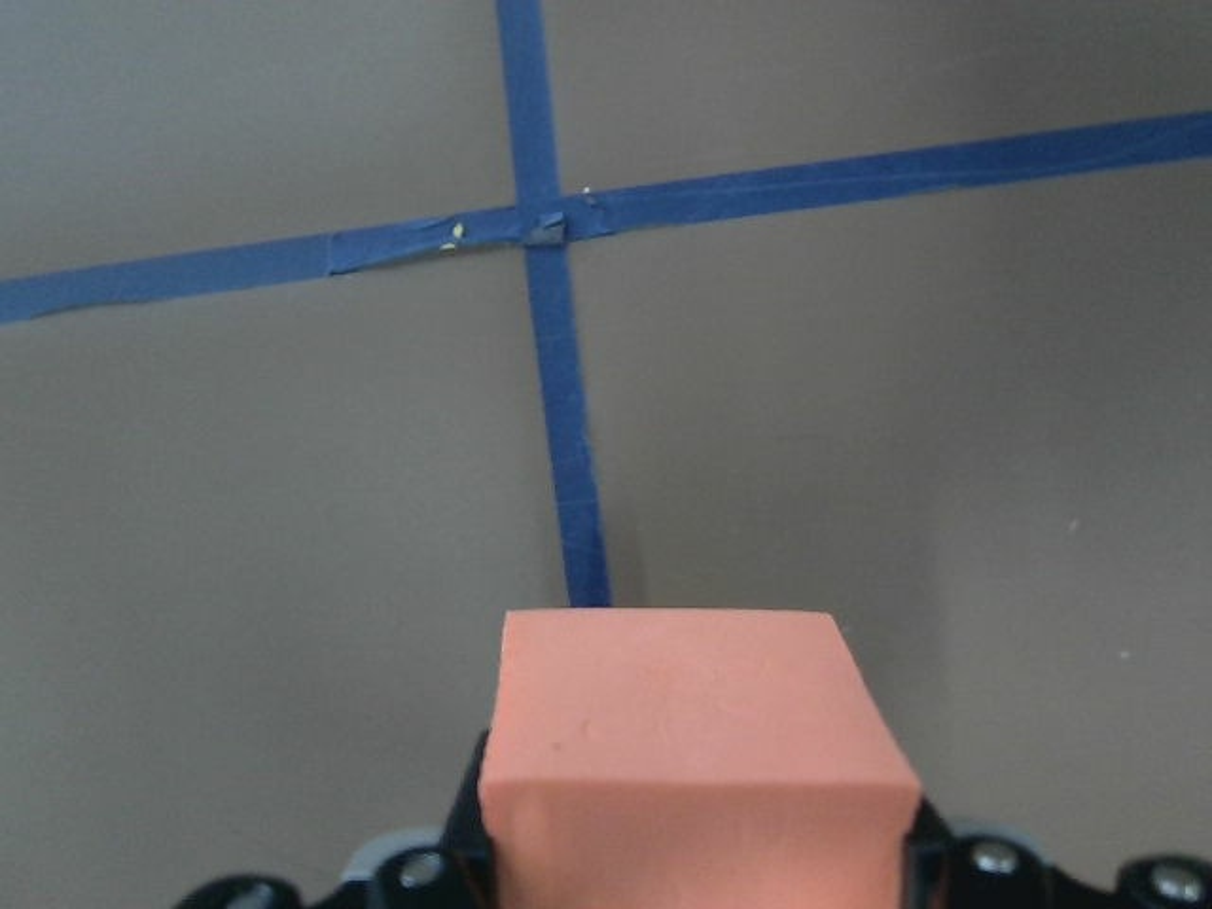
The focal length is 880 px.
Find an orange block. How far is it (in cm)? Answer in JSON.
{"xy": [688, 758], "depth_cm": 12.4}
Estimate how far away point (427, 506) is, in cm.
20.7
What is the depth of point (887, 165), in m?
0.20
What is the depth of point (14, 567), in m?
0.21
